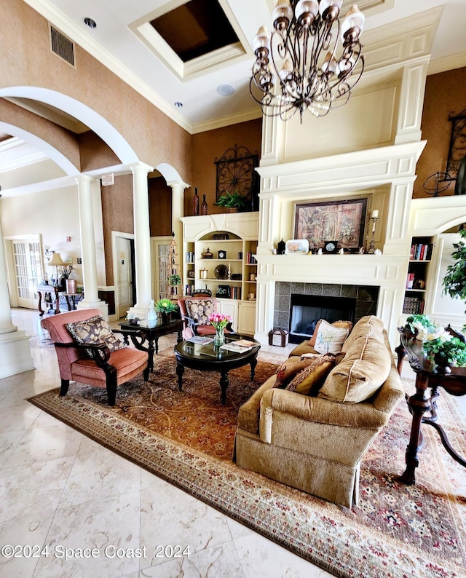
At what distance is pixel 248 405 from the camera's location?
5.48ft

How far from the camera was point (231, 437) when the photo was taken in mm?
2004

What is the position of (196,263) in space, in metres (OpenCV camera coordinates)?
(-0.80, -0.57, 5.34)

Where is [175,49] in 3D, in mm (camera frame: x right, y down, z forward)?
(-872, -3615, 3635)

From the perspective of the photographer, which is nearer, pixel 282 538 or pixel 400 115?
pixel 282 538

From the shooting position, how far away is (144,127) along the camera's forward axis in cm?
428

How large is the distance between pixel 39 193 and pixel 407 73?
862 cm

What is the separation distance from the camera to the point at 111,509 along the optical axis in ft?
4.71

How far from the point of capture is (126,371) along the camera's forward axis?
2.47 meters

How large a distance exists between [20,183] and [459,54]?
9558 mm

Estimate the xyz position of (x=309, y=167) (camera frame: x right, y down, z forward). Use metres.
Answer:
(1.22, -1.93, 3.82)

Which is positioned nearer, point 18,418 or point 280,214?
point 18,418

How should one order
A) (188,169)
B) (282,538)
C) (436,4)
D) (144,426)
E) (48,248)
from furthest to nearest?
(48,248) → (188,169) → (436,4) → (144,426) → (282,538)

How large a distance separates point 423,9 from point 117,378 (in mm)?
5509

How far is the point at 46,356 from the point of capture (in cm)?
373

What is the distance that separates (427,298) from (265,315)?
2.46 metres

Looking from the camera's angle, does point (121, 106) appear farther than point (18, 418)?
Yes

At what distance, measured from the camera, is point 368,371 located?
1366mm

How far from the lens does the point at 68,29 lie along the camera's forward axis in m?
3.00

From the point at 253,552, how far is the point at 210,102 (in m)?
5.92

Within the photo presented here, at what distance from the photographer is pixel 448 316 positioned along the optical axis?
11.4 feet

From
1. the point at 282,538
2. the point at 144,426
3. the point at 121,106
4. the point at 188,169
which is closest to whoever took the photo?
the point at 282,538

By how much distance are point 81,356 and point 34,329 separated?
3.75m
